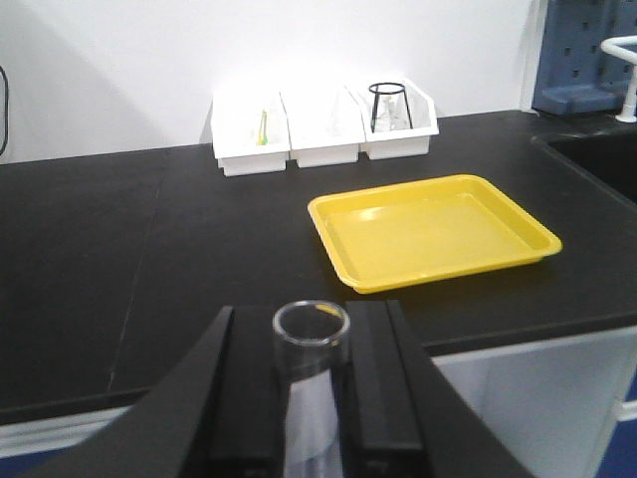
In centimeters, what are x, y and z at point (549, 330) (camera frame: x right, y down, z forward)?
(30.3, 14.1, 62.4)

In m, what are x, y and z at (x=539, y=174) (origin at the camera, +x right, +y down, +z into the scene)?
(0.453, -0.086, 0.970)

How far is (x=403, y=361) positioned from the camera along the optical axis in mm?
95

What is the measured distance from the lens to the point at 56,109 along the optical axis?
3.680 ft

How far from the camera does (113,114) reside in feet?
3.762

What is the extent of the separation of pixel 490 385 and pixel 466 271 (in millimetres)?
433

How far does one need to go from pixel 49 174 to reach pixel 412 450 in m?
1.198

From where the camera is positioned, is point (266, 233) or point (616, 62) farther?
point (616, 62)

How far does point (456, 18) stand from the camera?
1.157 metres

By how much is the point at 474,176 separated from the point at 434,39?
43.9 cm

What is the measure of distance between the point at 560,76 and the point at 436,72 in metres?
0.315

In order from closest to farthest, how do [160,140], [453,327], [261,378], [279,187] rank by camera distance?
[261,378], [453,327], [279,187], [160,140]

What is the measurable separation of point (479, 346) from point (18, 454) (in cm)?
57.4

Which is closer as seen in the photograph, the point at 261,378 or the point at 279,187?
the point at 261,378

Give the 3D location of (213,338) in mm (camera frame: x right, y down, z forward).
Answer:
(-20, 25, 105)

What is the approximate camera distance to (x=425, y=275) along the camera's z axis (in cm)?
67.4

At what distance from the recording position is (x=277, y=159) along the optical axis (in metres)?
1.033

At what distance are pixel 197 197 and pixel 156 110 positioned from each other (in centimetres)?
31.7

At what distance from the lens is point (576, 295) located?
2.191 feet

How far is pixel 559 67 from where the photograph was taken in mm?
1224

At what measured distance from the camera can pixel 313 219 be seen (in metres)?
0.818

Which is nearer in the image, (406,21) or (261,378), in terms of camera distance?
(261,378)

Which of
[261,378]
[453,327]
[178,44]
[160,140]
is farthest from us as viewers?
[160,140]
